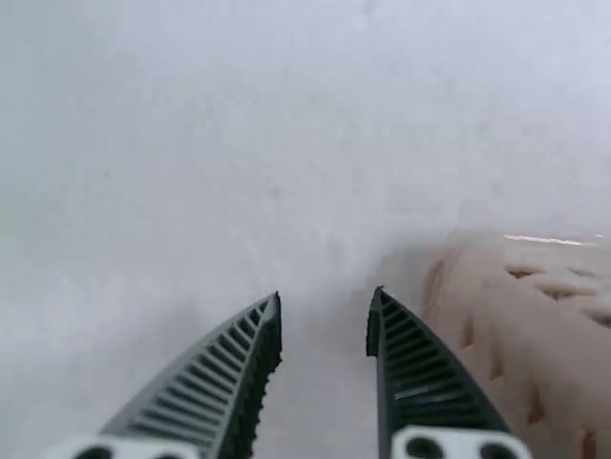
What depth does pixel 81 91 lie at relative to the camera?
0.148 metres

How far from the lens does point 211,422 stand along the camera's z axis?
0.085 metres

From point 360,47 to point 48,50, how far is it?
10.8 cm

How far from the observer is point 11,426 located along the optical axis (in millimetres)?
144

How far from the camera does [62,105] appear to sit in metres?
0.147

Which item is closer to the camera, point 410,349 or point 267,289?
point 410,349

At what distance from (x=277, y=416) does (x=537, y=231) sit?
11.6 centimetres

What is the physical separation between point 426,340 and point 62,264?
12.0cm

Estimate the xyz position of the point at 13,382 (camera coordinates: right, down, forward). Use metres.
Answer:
(-0.098, 0.051, 0.144)

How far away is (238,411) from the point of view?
0.295ft

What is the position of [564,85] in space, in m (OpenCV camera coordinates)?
(0.098, -0.054, 0.163)

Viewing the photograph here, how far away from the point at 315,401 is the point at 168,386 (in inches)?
2.95

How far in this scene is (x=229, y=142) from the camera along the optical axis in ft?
0.498

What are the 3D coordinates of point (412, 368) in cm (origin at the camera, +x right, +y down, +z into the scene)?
(2.4, 3.1, 9.6)

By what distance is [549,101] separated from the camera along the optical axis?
0.162 m

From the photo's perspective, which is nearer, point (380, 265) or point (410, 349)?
point (410, 349)

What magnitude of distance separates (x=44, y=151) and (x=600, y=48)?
20.6 cm

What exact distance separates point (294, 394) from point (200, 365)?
0.208 ft

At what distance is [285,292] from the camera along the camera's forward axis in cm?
15.3

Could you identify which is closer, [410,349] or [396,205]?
[410,349]

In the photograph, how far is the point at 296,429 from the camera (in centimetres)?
15.2
